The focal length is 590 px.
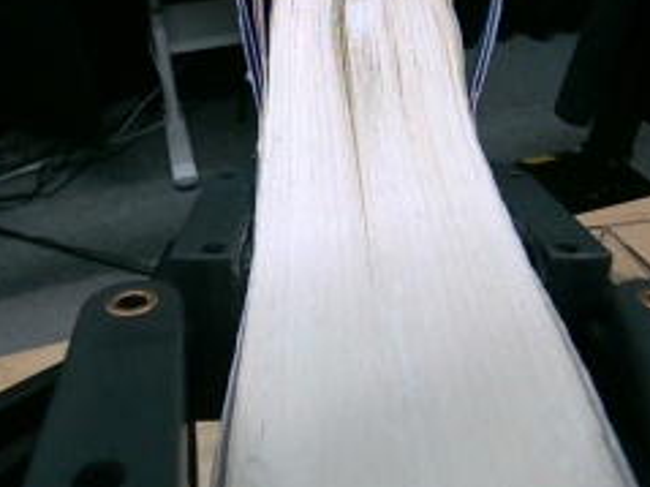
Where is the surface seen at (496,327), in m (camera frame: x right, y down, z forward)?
(0.021, 0.010, 0.073)

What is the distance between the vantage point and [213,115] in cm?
198.8

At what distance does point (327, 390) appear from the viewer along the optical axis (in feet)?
0.220

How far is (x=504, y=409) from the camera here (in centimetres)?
6.5

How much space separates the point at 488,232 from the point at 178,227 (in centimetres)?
148.6

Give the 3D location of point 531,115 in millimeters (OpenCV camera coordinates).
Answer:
(687, -426, 1945)

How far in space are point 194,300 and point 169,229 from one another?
1.470m

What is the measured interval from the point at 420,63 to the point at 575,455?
0.274ft

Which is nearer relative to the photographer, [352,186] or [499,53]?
[352,186]

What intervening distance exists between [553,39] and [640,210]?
2250 millimetres

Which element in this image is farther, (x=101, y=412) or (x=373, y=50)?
(x=373, y=50)

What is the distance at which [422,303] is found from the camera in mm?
76

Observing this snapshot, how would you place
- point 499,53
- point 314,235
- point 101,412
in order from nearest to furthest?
1. point 101,412
2. point 314,235
3. point 499,53

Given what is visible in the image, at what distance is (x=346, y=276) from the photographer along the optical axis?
80 mm

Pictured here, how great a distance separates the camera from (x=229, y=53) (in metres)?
2.044

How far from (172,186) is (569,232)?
1.650 metres

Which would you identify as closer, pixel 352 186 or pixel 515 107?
pixel 352 186

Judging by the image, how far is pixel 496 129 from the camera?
1.876 metres

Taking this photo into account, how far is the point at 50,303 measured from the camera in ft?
4.299

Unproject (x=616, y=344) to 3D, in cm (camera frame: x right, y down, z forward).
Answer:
(3.5, 1.2, 7.1)

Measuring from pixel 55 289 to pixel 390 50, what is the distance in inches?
54.16

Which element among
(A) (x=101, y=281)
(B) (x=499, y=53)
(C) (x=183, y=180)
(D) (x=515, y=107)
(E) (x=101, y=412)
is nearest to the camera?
(E) (x=101, y=412)

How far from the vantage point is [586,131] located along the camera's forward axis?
185.4 cm
